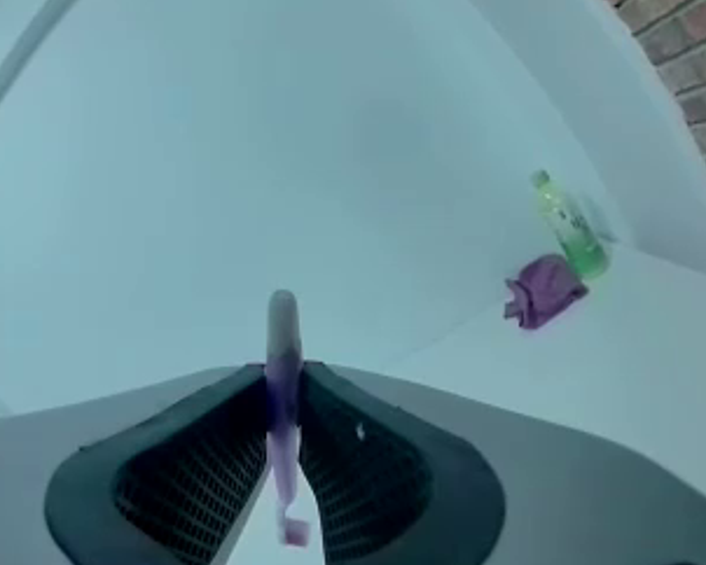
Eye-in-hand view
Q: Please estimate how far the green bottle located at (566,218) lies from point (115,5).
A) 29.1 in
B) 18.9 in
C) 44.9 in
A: C) 44.9 in
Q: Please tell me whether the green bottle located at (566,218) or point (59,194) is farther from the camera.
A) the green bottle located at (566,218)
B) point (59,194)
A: B) point (59,194)
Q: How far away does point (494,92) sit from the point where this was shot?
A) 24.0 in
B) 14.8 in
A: A) 24.0 in
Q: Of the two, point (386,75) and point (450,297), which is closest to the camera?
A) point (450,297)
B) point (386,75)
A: B) point (386,75)
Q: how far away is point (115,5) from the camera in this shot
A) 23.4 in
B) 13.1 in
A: A) 23.4 in
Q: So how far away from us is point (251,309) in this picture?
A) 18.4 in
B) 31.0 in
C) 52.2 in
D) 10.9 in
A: B) 31.0 in
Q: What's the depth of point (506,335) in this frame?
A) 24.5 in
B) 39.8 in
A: A) 24.5 in
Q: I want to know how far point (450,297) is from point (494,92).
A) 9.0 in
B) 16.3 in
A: B) 16.3 in
